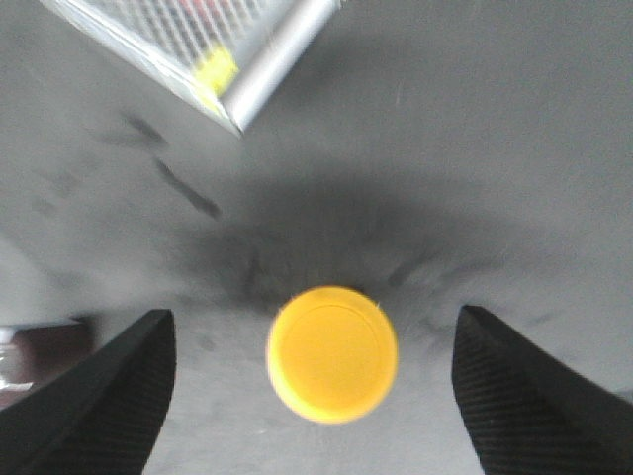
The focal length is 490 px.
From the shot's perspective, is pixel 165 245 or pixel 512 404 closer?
pixel 512 404

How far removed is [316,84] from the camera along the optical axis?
0.784 feet

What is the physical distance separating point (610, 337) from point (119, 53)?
263 millimetres

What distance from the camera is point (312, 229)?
0.227 m

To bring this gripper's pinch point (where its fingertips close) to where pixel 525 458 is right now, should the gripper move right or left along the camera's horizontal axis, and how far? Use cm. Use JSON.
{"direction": "right", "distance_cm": 3.6}

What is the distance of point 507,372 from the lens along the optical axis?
0.093 m

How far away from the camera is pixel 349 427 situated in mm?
214

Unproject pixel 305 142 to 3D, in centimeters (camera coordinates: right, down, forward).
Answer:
(-0.5, -3.8, 23.4)

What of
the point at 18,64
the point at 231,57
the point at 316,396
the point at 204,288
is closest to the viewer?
the point at 316,396

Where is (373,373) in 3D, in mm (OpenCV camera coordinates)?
(17, 45, 145)

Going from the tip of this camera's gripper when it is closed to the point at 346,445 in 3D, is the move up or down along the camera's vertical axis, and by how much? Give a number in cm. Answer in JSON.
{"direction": "down", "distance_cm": 6.6}

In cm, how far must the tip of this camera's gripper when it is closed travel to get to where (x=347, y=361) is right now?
2.9

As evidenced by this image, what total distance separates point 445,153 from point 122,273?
0.525ft

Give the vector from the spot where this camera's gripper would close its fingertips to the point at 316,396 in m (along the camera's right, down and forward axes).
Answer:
(0.000, 0.021, 0.024)

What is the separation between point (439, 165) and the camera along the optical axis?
230 millimetres

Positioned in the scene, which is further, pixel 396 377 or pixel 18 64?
pixel 18 64

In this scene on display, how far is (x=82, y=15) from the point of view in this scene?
22.0 centimetres

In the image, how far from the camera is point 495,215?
0.226 meters

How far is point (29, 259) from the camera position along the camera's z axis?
0.752 feet

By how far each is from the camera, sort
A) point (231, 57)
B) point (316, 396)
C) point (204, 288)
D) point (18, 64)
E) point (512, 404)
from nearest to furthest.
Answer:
point (512, 404) < point (316, 396) < point (231, 57) < point (204, 288) < point (18, 64)

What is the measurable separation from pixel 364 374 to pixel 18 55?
0.231 metres

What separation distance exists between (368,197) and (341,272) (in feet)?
0.122

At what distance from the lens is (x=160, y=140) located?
237mm

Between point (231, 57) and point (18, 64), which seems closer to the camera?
point (231, 57)

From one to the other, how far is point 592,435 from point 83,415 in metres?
0.073

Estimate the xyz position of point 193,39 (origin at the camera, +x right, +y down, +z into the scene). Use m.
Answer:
(-0.051, -0.076, 0.205)

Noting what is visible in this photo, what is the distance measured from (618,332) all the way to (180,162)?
0.694 ft
